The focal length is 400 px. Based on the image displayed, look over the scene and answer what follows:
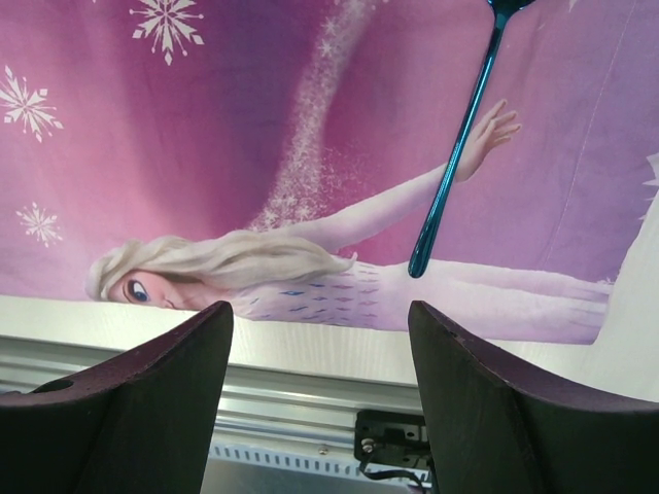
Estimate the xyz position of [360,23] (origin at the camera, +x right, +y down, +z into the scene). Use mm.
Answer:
(15, -110, 194)

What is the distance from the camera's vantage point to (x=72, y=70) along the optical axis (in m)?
0.224

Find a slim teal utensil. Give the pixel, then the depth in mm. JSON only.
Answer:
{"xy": [449, 174], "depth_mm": 231}

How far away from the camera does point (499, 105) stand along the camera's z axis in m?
0.206

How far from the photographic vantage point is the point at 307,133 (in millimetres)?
227

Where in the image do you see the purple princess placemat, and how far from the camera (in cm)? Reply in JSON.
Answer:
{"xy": [237, 124], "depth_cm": 22.8}

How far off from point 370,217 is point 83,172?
0.190m

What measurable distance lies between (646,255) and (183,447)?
273 millimetres

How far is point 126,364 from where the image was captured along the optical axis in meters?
0.086

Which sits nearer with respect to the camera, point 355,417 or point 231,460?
point 355,417

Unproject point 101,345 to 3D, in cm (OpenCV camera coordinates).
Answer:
(-21.1, 8.8, 37.0)

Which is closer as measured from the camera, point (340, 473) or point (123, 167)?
point (123, 167)

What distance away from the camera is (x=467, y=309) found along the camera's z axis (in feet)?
0.923

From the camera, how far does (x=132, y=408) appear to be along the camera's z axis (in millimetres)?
71

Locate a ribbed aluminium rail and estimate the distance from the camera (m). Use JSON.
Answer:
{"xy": [278, 412], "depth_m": 0.382}

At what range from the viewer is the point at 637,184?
218 mm

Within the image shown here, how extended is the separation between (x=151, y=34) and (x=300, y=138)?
0.092 meters

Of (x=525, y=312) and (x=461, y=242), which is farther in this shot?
(x=525, y=312)

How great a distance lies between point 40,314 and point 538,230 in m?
0.404

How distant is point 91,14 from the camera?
0.207 m
